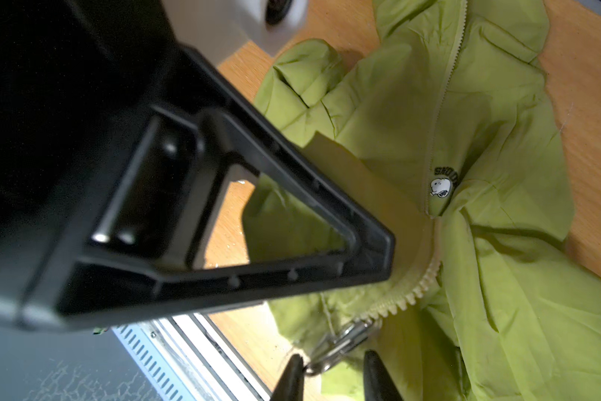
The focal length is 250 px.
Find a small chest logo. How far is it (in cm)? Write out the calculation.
Pixel: (444, 183)
Edge pixels: (440, 197), (448, 167)
Size in the image = sqrt((448 - 440)^2 + (197 - 167)^2) = 31 px
Physical size ≈ 4.0 cm
Depth = focal length * physical size / size in the image = 250 * 4.0 / 31 = 32.3 cm
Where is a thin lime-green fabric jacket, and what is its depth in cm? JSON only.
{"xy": [431, 133], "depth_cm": 34.7}
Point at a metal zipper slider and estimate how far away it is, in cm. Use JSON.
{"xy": [316, 366], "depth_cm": 9.5}
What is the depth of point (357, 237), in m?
0.079
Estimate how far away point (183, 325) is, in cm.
40.3
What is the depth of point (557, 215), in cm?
31.7
